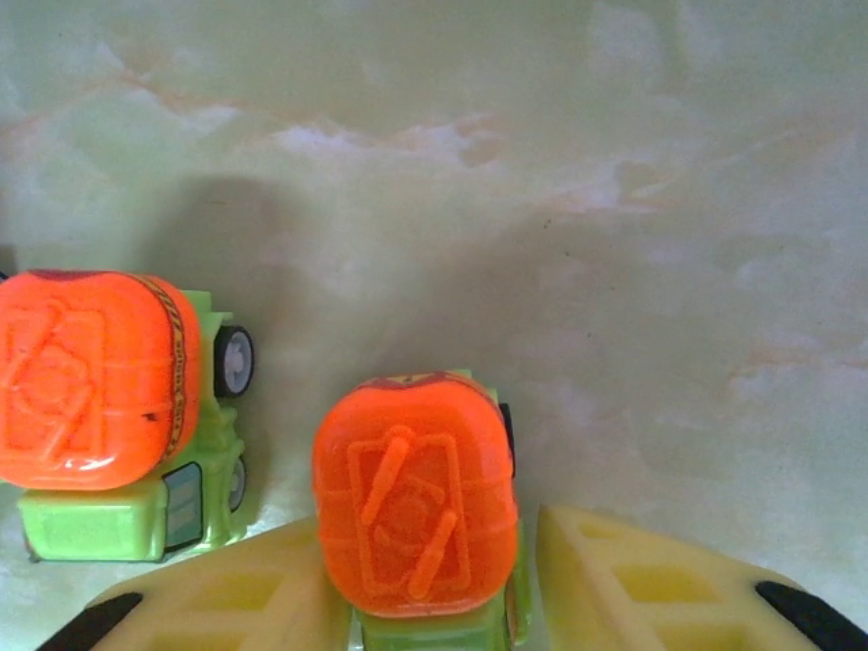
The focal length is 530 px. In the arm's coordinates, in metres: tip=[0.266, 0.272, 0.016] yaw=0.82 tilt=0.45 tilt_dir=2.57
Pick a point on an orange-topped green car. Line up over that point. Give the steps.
Orange-topped green car: at (414, 503)
Where the gripper would land: (447, 533)
Error right in the picture: about -0.001 m
Error up in the picture: about 0.016 m
Picture right, in the arm's axes = (cos(yaw), sin(yaw)) = (cos(0.82), sin(0.82)) = (0.682, 0.731)
Picture up, in the arm's axes = (-sin(yaw), cos(yaw)) = (-0.731, 0.682)
Move = error right * picture right + error up * picture up = -0.001 * (0.682, 0.731) + 0.016 * (-0.731, 0.682) = (-0.012, 0.010) m
Target = tip + move = (0.266, 0.272) + (-0.012, 0.010) = (0.254, 0.282) m
Length of the move = sqrt((-0.012)^2 + 0.010^2) = 0.016 m
Already lined up (within 0.02 m)? 0.016 < 0.02, so yes
